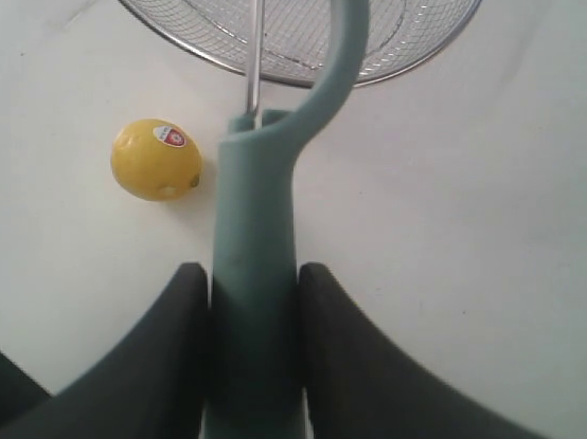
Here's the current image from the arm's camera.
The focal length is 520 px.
<question>Which of the lemon or the peeler handle has the larger y coordinate if y increases downward in the image?
a. the lemon
b. the peeler handle</question>
<answer>b.</answer>
<question>If the camera image is displayed rotated a half-turn, which side, right or left, would the lemon be on relative to the peeler handle?
a. left
b. right</question>
<answer>b.</answer>
<question>Which would a vertical shutter slit moving right-to-left across the frame expose first, the lemon or the peeler handle?
a. the peeler handle
b. the lemon</question>
<answer>a.</answer>
<question>In a Cartesian frame with y pointing up over the image, would subtracting the y of the lemon from the y of the peeler handle give a negative or positive number?
a. negative
b. positive</question>
<answer>a.</answer>
